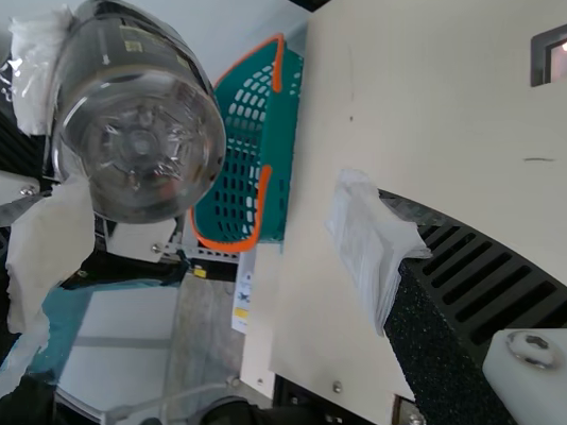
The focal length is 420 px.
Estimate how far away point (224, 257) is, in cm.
136.5
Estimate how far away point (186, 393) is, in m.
1.92
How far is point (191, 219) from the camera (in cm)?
85.2
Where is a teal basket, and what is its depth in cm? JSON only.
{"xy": [240, 214], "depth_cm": 90.6}
